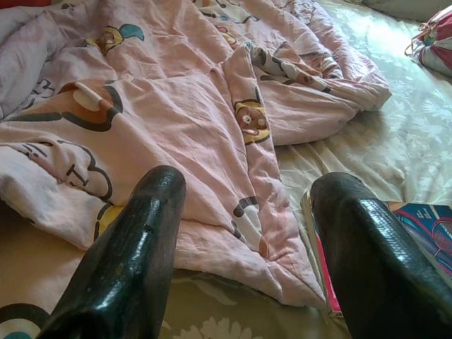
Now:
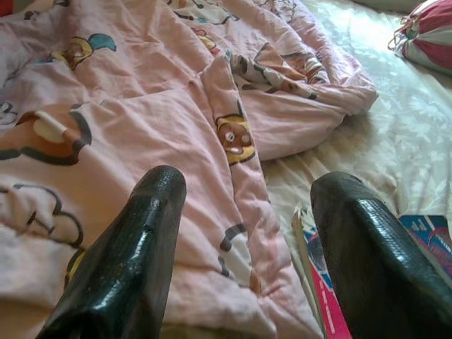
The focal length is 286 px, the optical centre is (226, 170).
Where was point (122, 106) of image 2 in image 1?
[150, 84]
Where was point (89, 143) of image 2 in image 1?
[121, 112]
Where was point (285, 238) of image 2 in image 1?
[294, 214]
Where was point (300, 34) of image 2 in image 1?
[318, 36]
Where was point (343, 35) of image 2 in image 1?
[360, 40]
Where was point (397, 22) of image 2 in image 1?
[416, 30]
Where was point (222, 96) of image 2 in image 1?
[242, 82]
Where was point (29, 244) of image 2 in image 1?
[67, 191]
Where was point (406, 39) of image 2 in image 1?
[423, 45]
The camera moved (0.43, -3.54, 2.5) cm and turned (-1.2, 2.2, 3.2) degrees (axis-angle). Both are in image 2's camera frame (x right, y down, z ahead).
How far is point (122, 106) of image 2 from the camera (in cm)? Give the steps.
Match in image 1: (150, 84)
Lens distortion: small
Without the rotation = (150, 84) rotated by (1.2, -2.2, -3.2) degrees = (133, 81)
Shift in y = 81 - 106 = -25 px
Pixels from centre = 81 - 170 = -89 px
Depth = (focal length * move down - pixels from centre * move ahead) / shift = (286 * (-3.54) - (-89) * 2.5) / (-25) = (-1012.44 - (-222.5)) / (-25) = -789.94 / (-25) = 31.6 cm
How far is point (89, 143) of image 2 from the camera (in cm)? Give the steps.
Match in image 1: (121, 112)
Lens distortion: small
Without the rotation = (121, 112) rotated by (1.2, -2.2, -3.2) degrees = (105, 111)
Shift in y = 111 - 143 = -32 px
Pixels from centre = 111 - 170 = -59 px
Depth = (focal length * move down - pixels from centre * move ahead) / shift = (286 * (-3.54) - (-59) * 2.5) / (-32) = (-1012.44 - (-147.5)) / (-32) = -864.94 / (-32) = 27.0 cm
